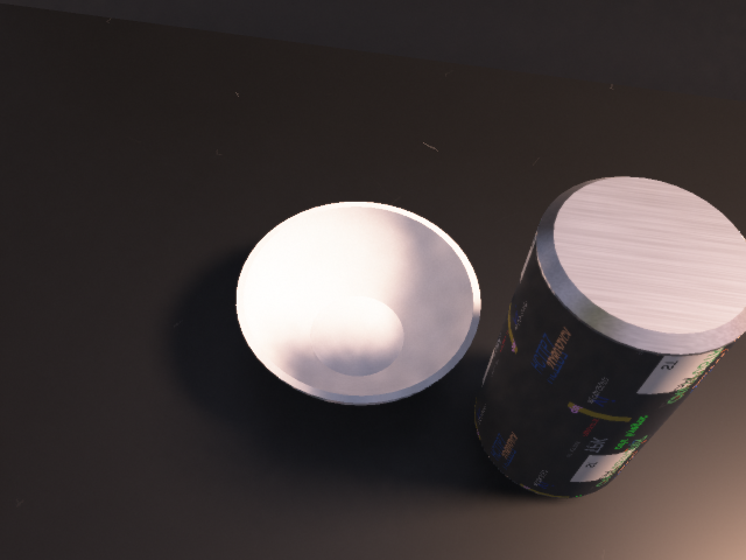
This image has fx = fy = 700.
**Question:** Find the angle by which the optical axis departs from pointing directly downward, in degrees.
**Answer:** 36°

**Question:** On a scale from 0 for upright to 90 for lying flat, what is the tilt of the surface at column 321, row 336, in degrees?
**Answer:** 90°

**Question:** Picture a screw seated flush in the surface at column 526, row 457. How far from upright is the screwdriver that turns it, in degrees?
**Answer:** 90°

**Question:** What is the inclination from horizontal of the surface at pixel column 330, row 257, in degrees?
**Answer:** 48°

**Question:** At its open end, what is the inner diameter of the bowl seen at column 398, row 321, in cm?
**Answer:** 9.6 centimeters

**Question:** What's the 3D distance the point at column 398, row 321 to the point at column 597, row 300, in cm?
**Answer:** 14.4 centimeters

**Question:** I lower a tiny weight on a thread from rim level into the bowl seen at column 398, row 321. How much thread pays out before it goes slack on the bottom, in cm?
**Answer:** 3.4 centimeters

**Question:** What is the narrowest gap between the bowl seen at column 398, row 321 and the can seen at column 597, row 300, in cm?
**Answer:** 0.9 centimeters

